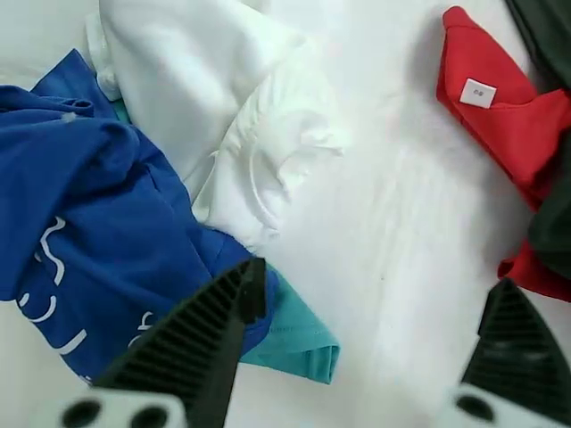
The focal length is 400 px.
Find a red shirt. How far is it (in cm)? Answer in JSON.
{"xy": [509, 115], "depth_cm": 21.3}
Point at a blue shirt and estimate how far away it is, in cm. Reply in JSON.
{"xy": [99, 204], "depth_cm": 19.9}
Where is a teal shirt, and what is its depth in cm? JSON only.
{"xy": [300, 339], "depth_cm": 26.1}
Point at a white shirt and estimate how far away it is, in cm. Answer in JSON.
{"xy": [223, 90], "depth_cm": 22.6}
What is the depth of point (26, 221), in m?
0.188
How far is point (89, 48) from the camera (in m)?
0.256
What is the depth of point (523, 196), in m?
0.244
